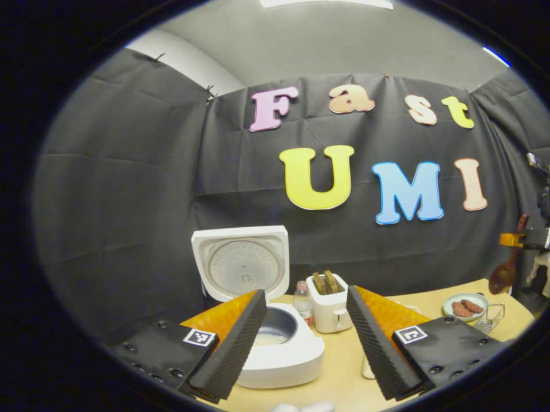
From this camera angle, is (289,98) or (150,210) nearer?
(150,210)

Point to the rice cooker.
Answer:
(281, 349)

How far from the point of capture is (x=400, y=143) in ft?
2.35

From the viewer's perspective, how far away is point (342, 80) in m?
0.83

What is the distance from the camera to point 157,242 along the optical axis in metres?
0.74

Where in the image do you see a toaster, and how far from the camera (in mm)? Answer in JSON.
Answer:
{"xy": [329, 309], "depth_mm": 461}

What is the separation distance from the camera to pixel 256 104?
99.0 cm

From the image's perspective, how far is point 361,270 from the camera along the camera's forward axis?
29.93 inches

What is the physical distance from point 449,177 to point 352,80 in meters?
0.88

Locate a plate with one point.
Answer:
[467,305]

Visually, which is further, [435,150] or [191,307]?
[191,307]

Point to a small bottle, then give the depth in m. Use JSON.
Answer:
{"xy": [303, 300], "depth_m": 0.514}

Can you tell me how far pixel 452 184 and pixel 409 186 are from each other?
11.07 inches

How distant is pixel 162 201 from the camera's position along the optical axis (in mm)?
804

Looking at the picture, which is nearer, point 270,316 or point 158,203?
point 270,316

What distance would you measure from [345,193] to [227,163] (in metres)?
0.67

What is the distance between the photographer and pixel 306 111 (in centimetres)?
89.3

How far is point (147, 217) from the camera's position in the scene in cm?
70.8

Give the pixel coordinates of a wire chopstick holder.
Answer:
(490,317)

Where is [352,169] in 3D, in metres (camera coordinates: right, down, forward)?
(0.366, -0.200, 0.800)

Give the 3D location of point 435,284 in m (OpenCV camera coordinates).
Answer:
(0.824, 0.485, 0.599)

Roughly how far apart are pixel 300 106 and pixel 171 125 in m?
0.76
